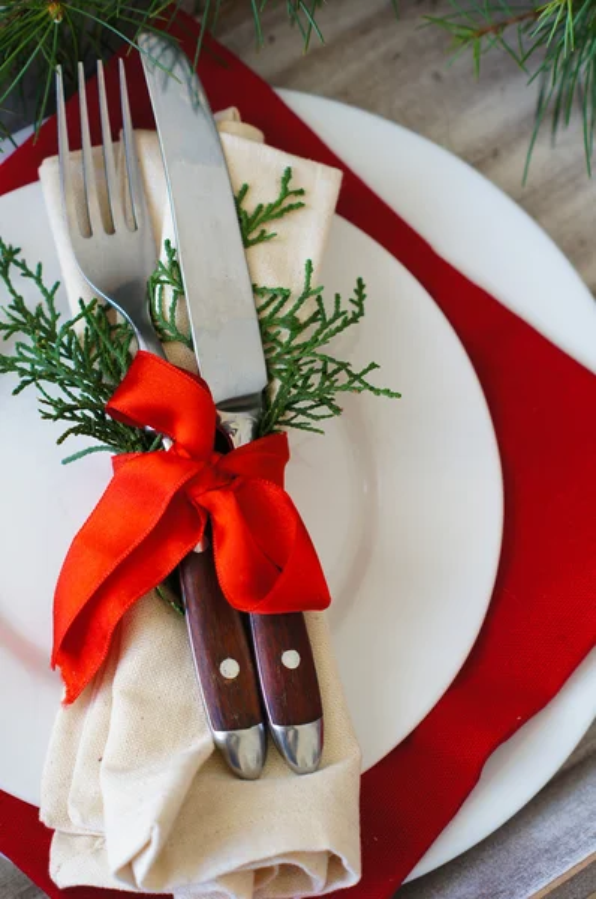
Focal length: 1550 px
Looking through the camera, the fork is about 49.3 centimeters away.
The distance from the camera to the ribbon tail @ [122, 561] is 45.6 centimeters.
From the viewpoint of this photo, the knife is 48.4 centimeters away.
From the viewpoint of this photo, the fork handle @ [222, 666] is 45.7 centimeters away.
